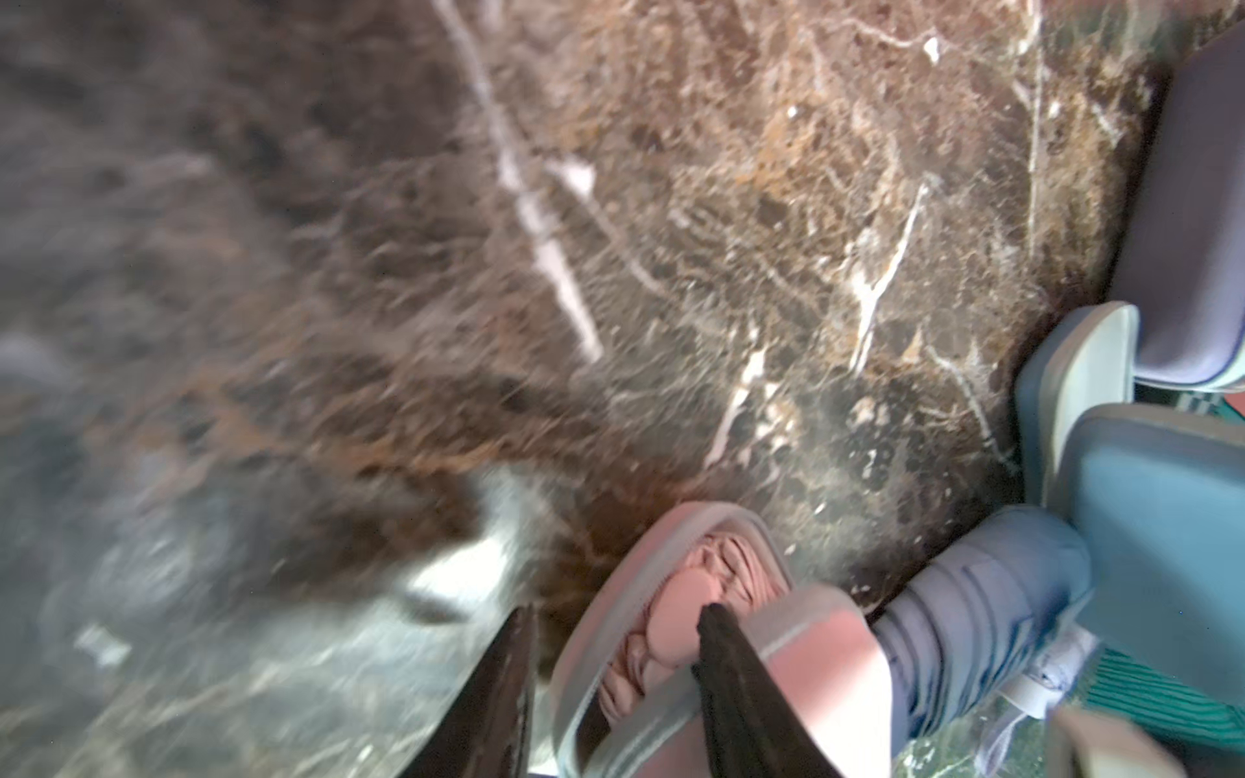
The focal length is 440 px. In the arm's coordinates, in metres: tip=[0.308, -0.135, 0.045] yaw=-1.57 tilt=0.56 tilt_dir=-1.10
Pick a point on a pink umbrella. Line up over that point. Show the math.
Pink umbrella: at (680, 600)
Going straight down, the gripper lands at: (557, 548)
Gap right in the picture ≈ 0.024 m
Gap up in the picture ≈ -0.007 m
Picture right, in the arm's axes = (cos(yaw), sin(yaw)) = (cos(-1.57), sin(-1.57)) = (0.001, -1.000)
Picture up, in the arm's axes = (-sin(yaw), cos(yaw)) = (1.000, 0.001)
Move = gap right · picture right + gap up · picture up = 0.024 · (0.001, -1.000) + (-0.007) · (1.000, 0.001) = (-0.007, -0.024) m
New position = tip + move = (0.308, -0.135) + (-0.007, -0.024) = (0.301, -0.159) m
Distance to move = √((-0.007)² + (-0.024)²) = 0.025 m
Lined up to begin with (within 0.02 m)? 0.025 ≥ 0.02, so no
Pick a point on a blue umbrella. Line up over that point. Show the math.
Blue umbrella: at (977, 607)
Going straight down, the gripper lands at: (557, 548)
Gap right in the picture ≈ 0.192 m
Gap up in the picture ≈ -0.071 m
Picture right, in the arm's axes = (cos(yaw), sin(yaw)) = (cos(-1.57), sin(-1.57)) = (0.001, -1.000)
Picture up, in the arm's axes = (-sin(yaw), cos(yaw)) = (1.000, 0.001)
Move = gap right · picture right + gap up · picture up = 0.192 · (0.001, -1.000) + (-0.071) · (1.000, 0.001) = (-0.071, -0.192) m
New position = tip + move = (0.308, -0.135) + (-0.071, -0.192) = (0.237, -0.327) m
Distance to move = √((-0.071)² + (-0.192)²) = 0.205 m
Lined up to begin with (within 0.02 m)? 0.205 ≥ 0.02, so no
